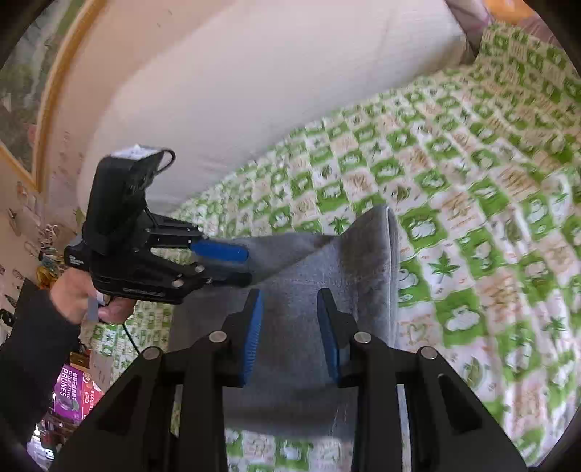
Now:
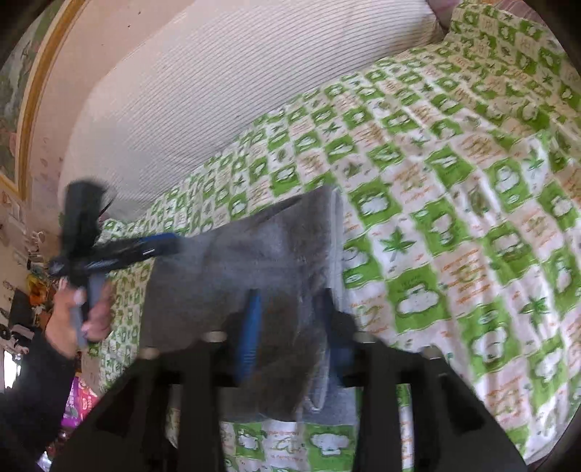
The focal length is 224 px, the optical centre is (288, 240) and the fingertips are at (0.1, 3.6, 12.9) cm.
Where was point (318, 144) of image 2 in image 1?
[364, 164]
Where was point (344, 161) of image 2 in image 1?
[392, 184]
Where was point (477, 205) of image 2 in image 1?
[512, 234]
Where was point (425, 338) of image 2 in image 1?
[468, 353]
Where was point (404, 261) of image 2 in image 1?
[450, 284]
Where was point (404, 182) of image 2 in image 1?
[451, 209]
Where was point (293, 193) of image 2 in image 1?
[341, 212]
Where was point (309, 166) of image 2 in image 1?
[356, 186]
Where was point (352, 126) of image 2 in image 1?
[397, 148]
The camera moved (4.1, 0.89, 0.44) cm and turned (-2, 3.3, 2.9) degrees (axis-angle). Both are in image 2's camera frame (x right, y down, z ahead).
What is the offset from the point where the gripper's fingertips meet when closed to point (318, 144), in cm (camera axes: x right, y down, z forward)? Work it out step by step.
Same point in image 1: (364, 164)
Lens distortion: too large to triangulate
Depth: about 27.4 cm
Right of the camera: about 4.0 cm
Down from the camera: about -12.6 cm
From the fingertips = (right, down, depth) - fingertips = (4.0, -12.6, 27.4) - (0.1, 3.6, 12.9) = (3.9, -16.2, 14.5) cm
Between the fingers? no
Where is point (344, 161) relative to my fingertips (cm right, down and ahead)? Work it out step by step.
Same point in image 1: (392, 184)
Lens distortion: too large to triangulate
Depth: about 23.5 cm
Right of the camera: about 6.3 cm
Down from the camera: about -8.8 cm
From the fingertips = (right, down, depth) - fingertips = (6.3, -8.8, 23.5) - (0.1, 3.6, 12.9) = (6.2, -12.4, 10.6) cm
Between the fingers? no
